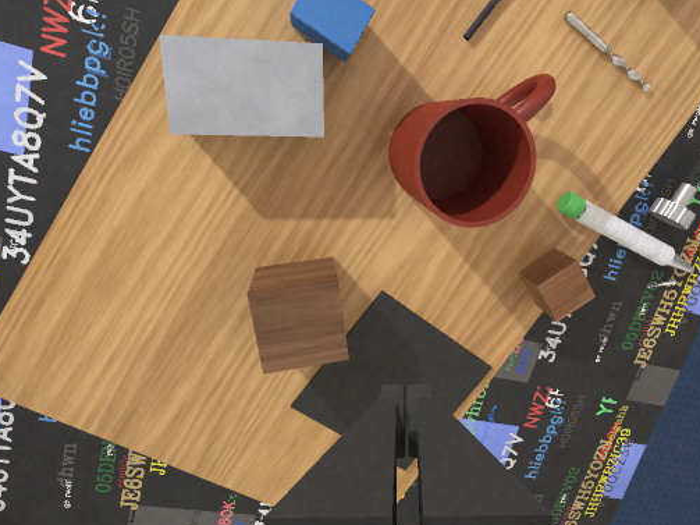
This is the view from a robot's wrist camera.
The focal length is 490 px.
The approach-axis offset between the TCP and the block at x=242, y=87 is 15.2 centimeters.
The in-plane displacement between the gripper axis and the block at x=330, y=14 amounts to 3.8 centimeters to the left and 11.8 centimeters up.
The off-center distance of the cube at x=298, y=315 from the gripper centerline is 6.2 centimeters to the left.
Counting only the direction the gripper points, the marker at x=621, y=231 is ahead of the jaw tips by 21.1 centimeters.
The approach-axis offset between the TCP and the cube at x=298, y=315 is 13.2 centimeters.
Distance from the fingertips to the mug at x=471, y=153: 21.6 centimeters.
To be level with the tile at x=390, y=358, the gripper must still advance 18.6 centimeters.
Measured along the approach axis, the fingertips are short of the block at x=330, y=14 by 16.2 centimeters.
